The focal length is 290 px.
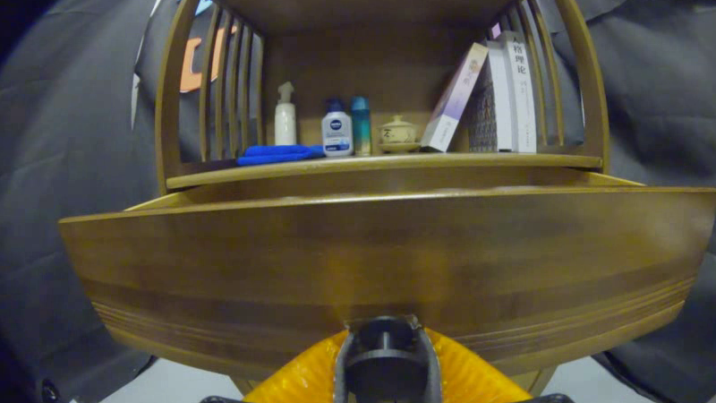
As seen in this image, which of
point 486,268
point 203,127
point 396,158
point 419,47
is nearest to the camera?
point 486,268

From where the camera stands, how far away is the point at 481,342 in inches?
5.68

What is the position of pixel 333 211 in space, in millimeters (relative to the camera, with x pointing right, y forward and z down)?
(-12, 138, 6)

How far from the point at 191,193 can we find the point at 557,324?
376mm

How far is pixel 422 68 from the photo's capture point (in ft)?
1.85

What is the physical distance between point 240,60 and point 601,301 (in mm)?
692

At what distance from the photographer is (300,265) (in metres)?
0.14

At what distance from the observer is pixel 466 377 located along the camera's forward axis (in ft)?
0.28

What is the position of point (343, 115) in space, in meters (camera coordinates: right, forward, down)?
(-0.033, 0.562, -0.201)

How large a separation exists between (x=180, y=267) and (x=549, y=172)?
1.151 feet

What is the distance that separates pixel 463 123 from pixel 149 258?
61.7 cm

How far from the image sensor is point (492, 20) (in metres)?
0.47

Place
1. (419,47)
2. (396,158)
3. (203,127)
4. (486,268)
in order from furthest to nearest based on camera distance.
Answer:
(419,47) > (203,127) > (396,158) > (486,268)

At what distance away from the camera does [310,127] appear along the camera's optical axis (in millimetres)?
612

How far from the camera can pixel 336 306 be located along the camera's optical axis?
5.80 inches

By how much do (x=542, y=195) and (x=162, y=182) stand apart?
378mm

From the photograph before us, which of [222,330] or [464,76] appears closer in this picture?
[222,330]

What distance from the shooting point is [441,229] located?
135 millimetres

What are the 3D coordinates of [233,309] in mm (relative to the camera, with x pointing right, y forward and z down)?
(-79, 154, 74)

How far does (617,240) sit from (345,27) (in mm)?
682

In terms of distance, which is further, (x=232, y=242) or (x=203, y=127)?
(x=203, y=127)

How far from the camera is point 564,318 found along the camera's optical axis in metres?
0.14
